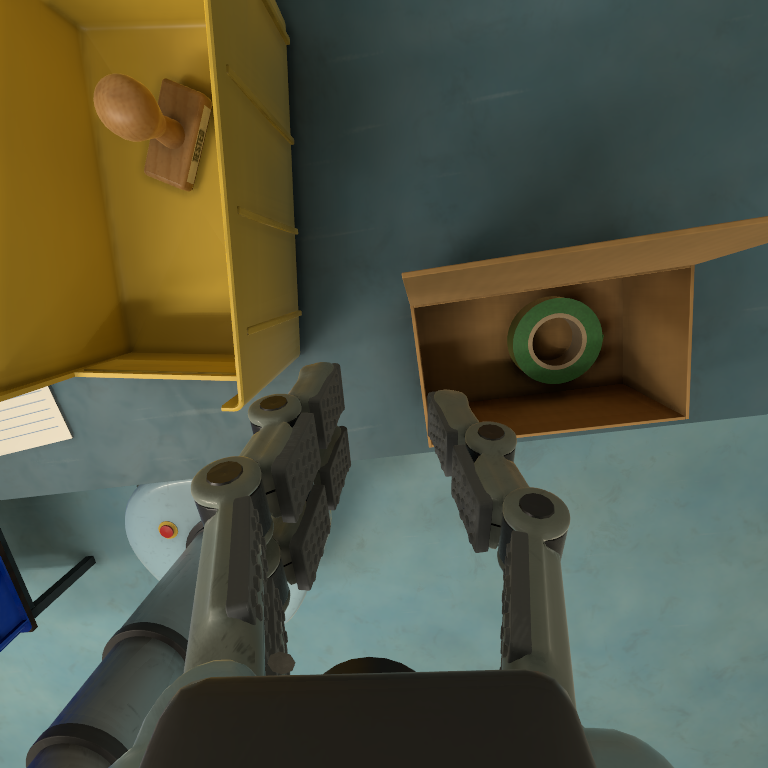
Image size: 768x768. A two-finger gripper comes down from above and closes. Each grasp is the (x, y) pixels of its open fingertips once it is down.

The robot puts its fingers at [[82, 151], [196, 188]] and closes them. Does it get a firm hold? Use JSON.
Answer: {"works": false, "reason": "slips"}

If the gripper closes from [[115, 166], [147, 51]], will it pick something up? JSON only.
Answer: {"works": true}

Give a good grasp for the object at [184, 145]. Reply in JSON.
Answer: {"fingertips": [[88, 96], [205, 141]]}

